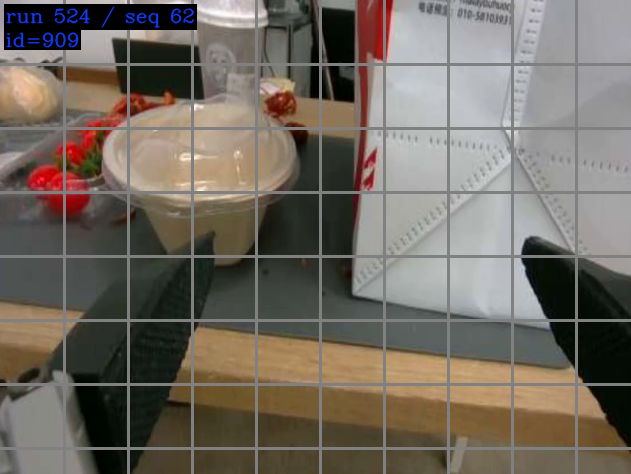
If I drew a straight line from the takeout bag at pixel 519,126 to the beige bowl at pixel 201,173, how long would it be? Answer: 225 mm.
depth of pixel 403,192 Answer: 253 mm.
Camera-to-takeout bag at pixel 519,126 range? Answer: 228 mm.
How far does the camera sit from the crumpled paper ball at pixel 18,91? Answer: 555 mm.
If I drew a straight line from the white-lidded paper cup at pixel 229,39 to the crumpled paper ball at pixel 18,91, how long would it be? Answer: 358 mm.
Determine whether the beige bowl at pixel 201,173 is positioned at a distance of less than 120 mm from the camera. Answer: No.
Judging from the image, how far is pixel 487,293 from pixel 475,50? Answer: 129 mm.
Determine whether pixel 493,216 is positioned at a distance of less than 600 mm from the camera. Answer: Yes.
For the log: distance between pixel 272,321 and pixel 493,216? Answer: 164 mm.
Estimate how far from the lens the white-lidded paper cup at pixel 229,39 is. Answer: 424 mm.
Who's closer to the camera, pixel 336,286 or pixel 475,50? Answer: Pixel 475,50.
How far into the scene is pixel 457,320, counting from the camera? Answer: 274 mm.
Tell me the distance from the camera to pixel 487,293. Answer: 266 mm.
